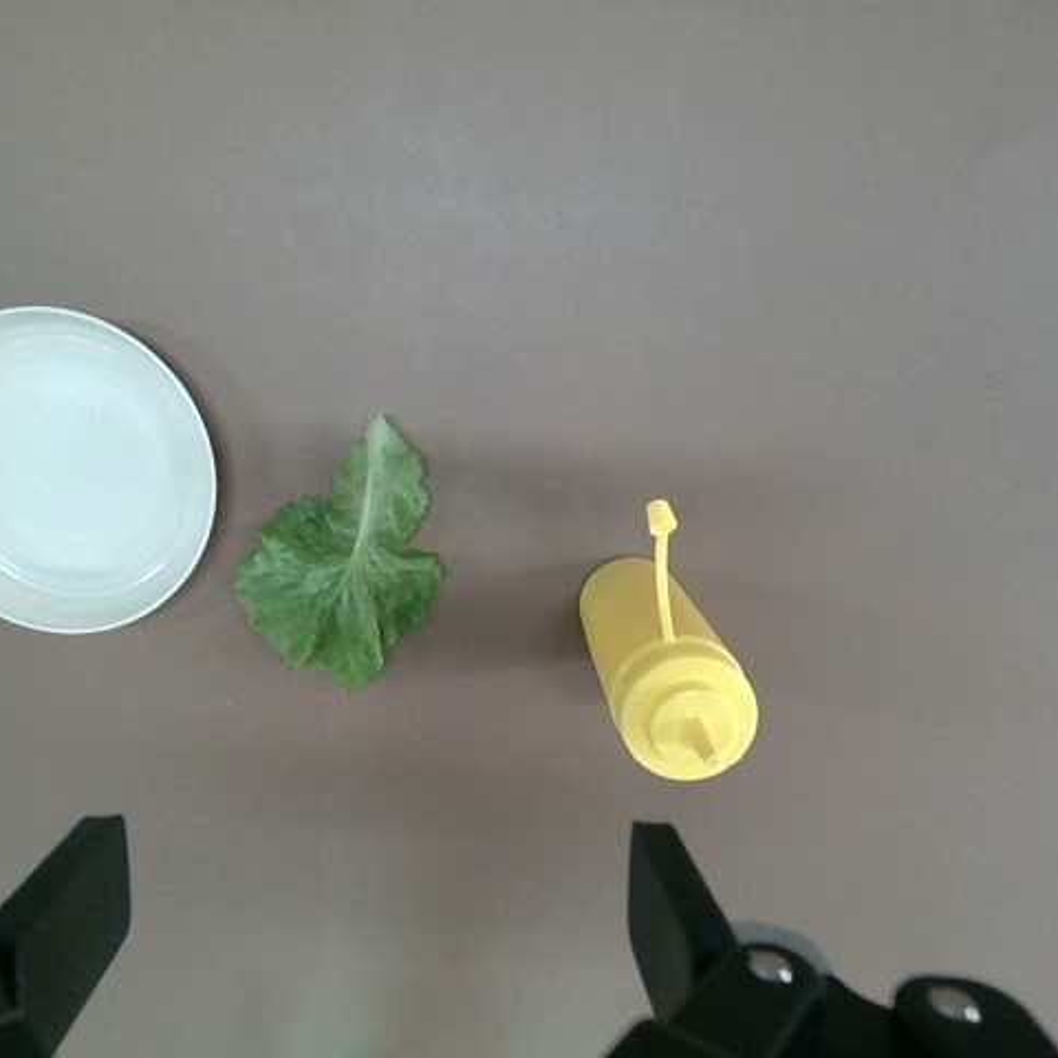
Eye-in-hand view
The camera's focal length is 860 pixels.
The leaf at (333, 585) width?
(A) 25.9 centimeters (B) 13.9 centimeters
B
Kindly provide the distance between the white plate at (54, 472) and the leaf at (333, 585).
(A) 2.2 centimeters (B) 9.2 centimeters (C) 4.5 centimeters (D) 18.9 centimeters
D
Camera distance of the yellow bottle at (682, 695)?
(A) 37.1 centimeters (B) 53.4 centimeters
A
